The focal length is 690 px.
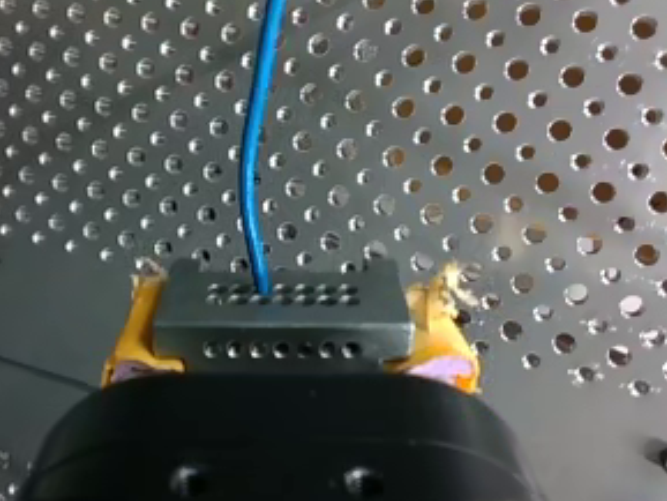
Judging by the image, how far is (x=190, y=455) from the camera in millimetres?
75

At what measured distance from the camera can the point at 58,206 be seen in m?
0.334

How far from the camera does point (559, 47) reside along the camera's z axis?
0.269 metres

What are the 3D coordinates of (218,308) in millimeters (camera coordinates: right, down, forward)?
(-19, 10, 114)

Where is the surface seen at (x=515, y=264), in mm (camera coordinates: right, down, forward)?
(72, 6, 282)

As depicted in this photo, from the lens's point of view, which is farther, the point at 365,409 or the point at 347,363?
the point at 347,363

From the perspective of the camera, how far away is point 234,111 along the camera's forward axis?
0.998ft

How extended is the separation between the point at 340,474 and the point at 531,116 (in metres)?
0.226

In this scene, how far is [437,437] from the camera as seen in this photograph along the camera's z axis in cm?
7.9

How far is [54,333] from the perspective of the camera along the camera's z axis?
1.127ft

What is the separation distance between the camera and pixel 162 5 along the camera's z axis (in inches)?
12.09

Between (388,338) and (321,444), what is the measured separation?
37 millimetres

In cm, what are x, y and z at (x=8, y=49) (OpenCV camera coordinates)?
(-16.1, -9.9, 33.3)

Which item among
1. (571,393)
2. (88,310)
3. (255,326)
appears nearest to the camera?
(255,326)

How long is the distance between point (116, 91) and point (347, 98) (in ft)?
0.364

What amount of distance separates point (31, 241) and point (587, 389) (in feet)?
0.874

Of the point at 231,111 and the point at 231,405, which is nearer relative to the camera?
the point at 231,405

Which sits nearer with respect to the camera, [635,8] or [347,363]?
[347,363]

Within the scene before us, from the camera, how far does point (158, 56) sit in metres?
0.310

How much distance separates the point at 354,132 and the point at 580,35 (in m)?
0.091

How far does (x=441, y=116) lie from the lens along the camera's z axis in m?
0.283

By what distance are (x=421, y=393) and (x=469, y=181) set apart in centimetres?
20.6

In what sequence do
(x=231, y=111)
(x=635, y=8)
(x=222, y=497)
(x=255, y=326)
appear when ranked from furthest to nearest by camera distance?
(x=231, y=111) → (x=635, y=8) → (x=255, y=326) → (x=222, y=497)
